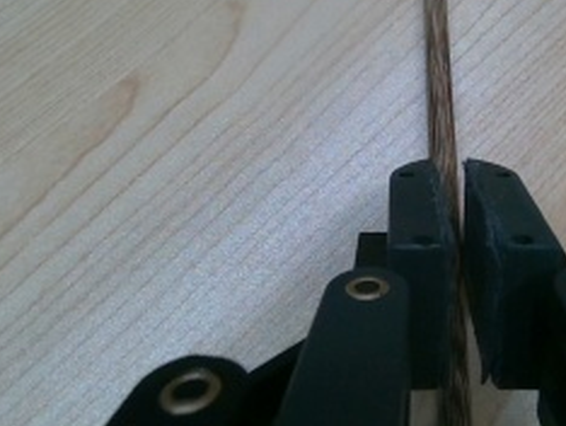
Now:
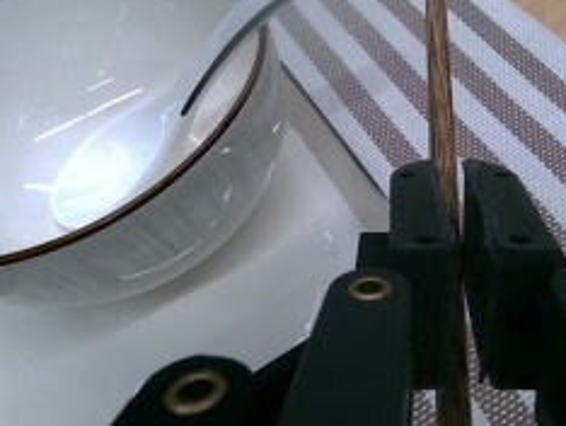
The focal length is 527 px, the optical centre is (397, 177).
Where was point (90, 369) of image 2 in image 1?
out of view
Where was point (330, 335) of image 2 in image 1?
on the gripper
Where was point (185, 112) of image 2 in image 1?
out of view
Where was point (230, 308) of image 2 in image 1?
out of view
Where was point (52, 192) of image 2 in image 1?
out of view
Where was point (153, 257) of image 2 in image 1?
out of view
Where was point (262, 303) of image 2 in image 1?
out of view
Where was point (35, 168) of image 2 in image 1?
out of view
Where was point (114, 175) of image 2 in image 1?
out of view
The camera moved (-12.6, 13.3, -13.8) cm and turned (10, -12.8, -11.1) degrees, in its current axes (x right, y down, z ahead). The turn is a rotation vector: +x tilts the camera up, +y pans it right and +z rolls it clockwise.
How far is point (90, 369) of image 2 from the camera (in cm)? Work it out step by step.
Match in image 1: out of view, so can't triangulate
Estimated depth: about 16.2 cm
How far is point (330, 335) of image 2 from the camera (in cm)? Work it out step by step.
Match in image 1: it moves with the camera, so can't triangulate
Estimated depth: about 6.3 cm
